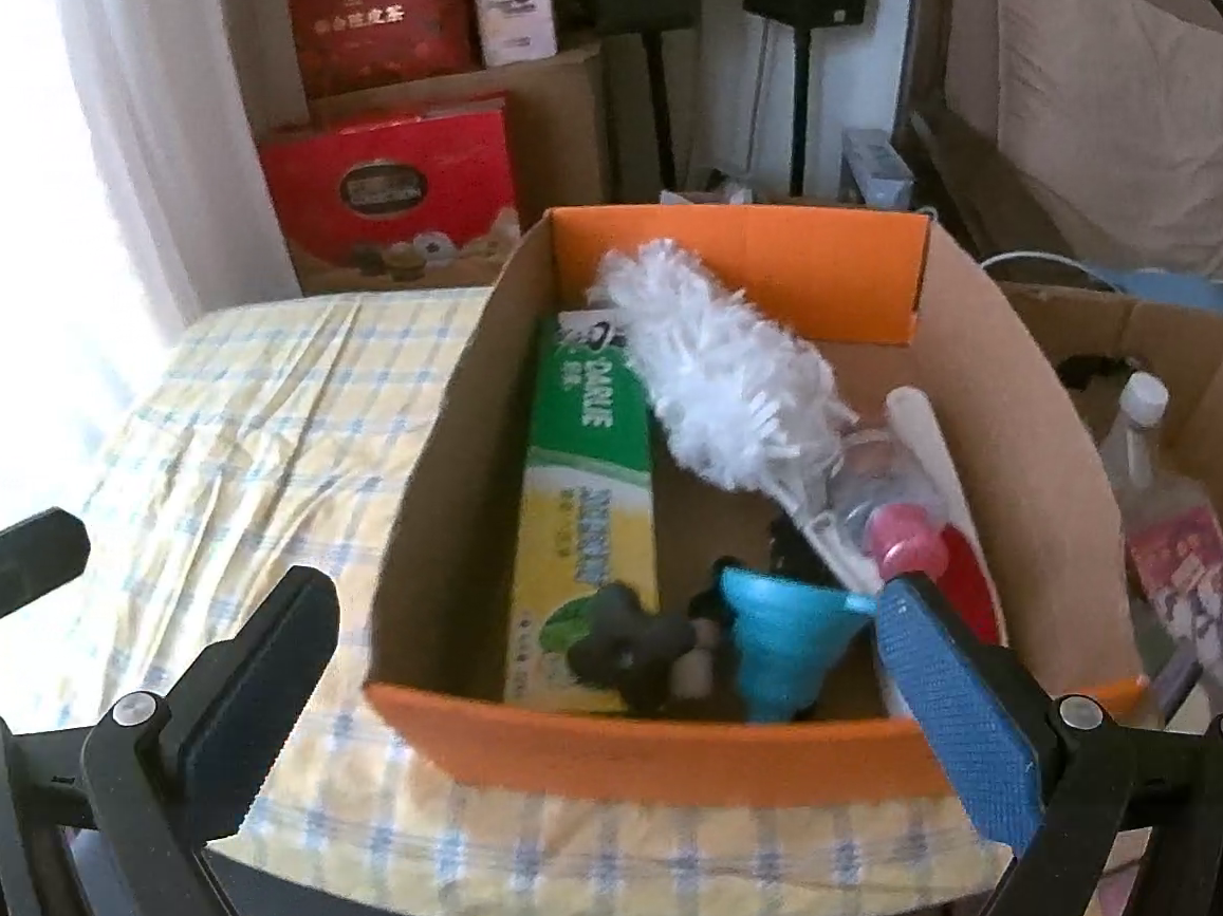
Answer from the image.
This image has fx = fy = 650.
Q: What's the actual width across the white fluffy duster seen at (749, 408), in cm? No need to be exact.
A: 7 cm
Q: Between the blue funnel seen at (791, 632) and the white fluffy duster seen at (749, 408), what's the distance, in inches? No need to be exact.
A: 4 in
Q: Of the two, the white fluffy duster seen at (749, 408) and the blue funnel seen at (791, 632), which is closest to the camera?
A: the blue funnel
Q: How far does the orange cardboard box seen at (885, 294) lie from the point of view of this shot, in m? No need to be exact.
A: 0.38 m
